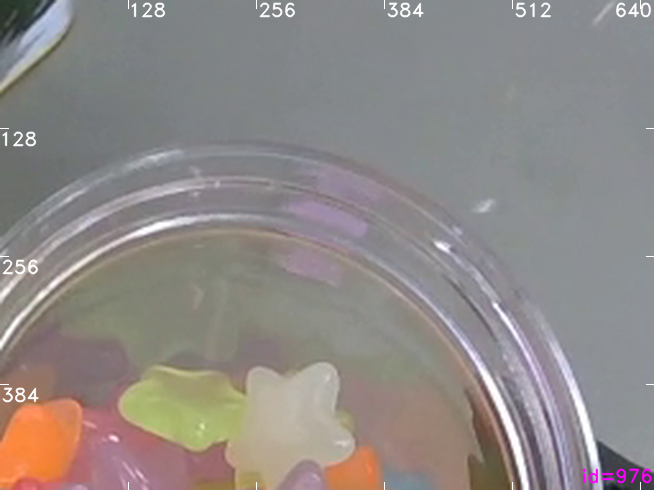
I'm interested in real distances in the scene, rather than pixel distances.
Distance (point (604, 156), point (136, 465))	7.4 inches.
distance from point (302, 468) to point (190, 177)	1.4 inches.
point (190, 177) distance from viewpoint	4.3 inches.
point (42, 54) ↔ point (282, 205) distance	6.2 inches.
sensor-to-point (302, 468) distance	4.5 inches.
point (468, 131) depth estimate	10.4 inches.
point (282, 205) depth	4.4 inches.
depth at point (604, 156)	10.6 inches.
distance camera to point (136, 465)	4.4 inches.
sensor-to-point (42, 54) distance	9.8 inches.
